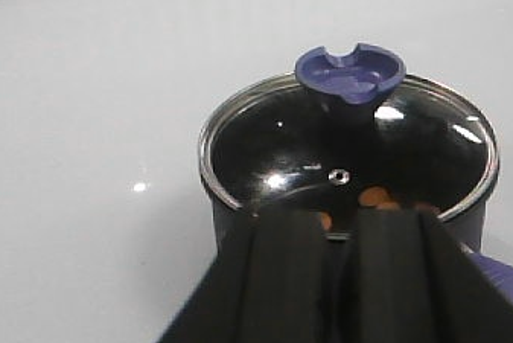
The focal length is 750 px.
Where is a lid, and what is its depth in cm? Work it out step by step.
Location: (274, 145)
Endpoints: (200, 154), (497, 154)
Size in the image = 497 - 200 = 297 px
Real size ≈ 16.7 cm
Depth = focal length · real size / size in the image = 750 · 16.7 / 297 = 42.2 cm
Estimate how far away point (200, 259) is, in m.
0.478
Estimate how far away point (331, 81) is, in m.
0.411
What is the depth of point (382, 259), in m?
0.104
